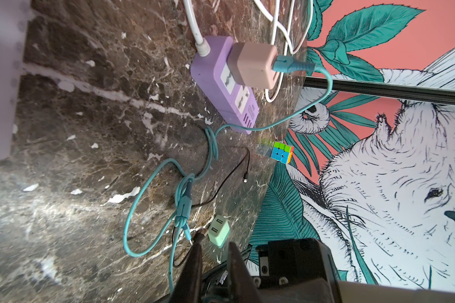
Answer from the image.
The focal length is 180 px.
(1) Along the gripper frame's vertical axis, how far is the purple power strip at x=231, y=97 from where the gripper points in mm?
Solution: 39 millimeters up
